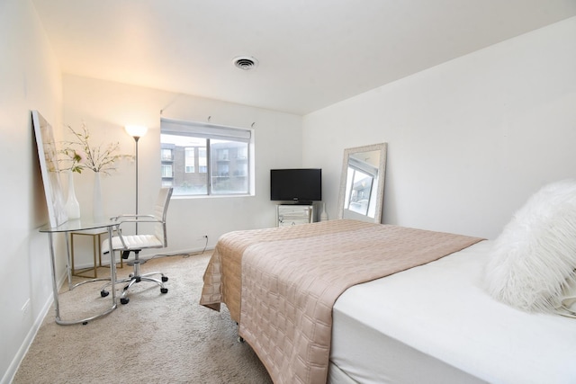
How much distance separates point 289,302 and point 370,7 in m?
2.25

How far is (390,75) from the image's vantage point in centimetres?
336

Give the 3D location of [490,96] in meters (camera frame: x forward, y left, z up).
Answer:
(2.67, -2.08, 0.98)

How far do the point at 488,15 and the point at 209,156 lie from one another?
12.7 feet

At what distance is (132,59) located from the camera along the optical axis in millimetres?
2879

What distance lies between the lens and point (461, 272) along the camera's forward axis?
3.86 ft

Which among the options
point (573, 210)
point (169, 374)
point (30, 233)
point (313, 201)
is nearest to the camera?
point (573, 210)

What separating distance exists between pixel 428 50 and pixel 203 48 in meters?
2.33

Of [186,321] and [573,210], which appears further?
[186,321]

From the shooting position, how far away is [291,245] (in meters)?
1.68

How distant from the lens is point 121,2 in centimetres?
199

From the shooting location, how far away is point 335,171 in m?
4.52

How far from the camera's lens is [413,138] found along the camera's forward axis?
3352 millimetres

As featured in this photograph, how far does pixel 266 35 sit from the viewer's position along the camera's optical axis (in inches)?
95.7

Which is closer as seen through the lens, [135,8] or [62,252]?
[135,8]

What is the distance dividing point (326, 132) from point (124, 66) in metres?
3.09

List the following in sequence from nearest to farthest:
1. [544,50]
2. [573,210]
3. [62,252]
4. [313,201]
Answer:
[573,210] → [544,50] → [62,252] → [313,201]

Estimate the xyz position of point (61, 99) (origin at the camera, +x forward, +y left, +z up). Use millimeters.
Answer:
(3127, 2708, 1109)

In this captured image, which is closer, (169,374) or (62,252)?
(169,374)

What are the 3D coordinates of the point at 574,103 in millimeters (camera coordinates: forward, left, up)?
(2201, -2414, 743)

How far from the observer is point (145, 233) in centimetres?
366

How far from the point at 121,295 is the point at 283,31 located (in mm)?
2857

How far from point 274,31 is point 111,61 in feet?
6.30
